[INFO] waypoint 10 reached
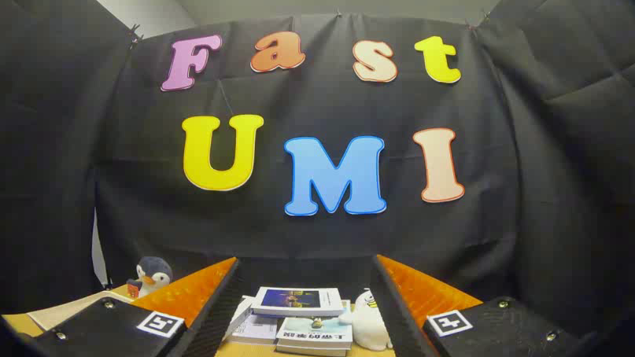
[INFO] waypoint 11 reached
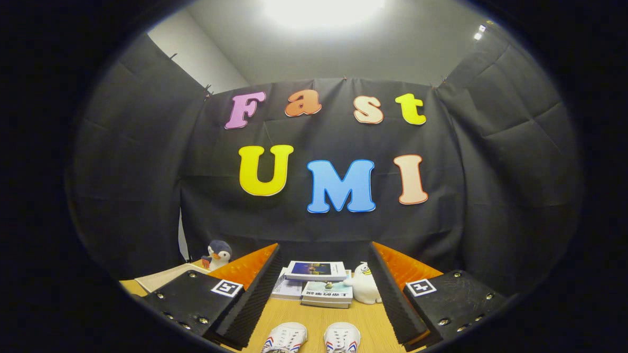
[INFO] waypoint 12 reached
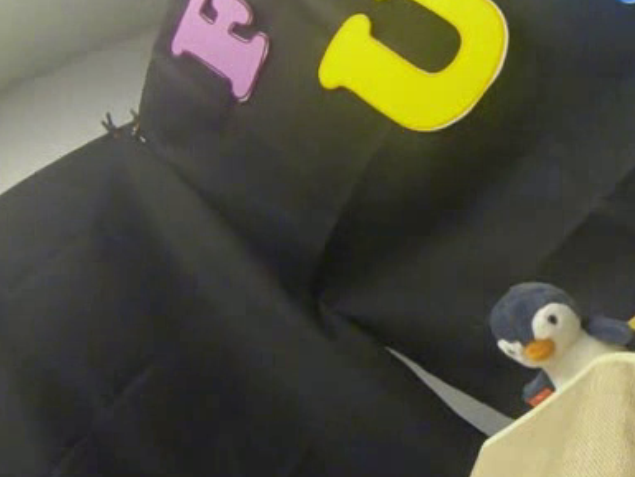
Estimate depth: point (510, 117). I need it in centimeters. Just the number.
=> 82.4
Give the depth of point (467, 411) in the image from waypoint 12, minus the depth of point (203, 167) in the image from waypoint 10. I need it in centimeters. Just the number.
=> 20.2
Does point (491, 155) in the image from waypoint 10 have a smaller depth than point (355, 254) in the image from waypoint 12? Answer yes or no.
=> yes
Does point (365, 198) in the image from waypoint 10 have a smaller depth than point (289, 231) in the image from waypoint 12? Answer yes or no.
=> yes
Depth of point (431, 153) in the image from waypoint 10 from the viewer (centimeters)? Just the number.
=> 91.0
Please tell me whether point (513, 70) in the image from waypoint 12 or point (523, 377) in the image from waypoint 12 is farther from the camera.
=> point (523, 377) in the image from waypoint 12
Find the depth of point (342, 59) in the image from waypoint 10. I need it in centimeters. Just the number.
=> 99.9
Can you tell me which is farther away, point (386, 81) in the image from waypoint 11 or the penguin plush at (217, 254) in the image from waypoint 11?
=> point (386, 81) in the image from waypoint 11
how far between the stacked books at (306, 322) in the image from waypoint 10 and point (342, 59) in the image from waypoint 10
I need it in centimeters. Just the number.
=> 110.6
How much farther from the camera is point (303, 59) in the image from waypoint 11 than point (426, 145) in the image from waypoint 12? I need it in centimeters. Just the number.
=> 94.3
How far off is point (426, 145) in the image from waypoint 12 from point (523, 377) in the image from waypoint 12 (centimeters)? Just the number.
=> 59.6
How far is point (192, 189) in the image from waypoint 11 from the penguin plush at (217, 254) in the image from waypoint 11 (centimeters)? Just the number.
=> 69.4
